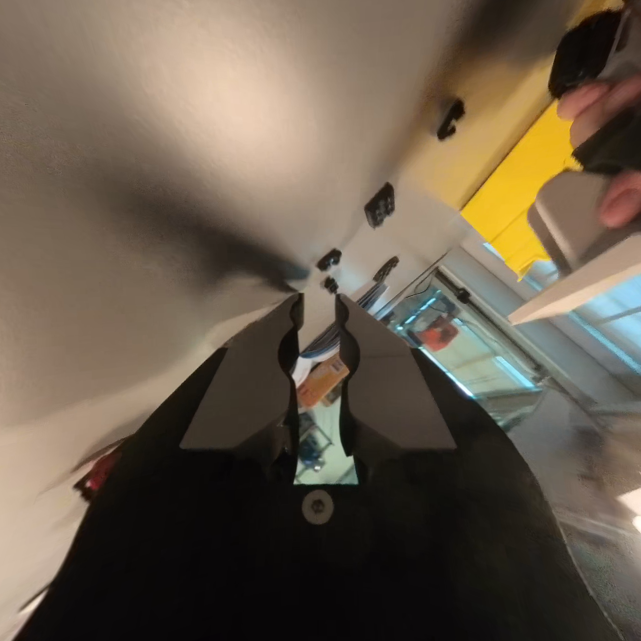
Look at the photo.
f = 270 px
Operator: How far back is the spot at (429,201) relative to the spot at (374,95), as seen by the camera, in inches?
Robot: 4.9
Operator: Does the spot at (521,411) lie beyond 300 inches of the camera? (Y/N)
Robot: N
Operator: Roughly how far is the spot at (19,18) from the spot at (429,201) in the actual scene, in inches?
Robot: 8.4
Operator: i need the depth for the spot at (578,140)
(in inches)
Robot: 5.7
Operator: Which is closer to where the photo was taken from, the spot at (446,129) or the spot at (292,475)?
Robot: spot at (446,129)
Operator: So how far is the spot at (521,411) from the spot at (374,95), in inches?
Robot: 174.3
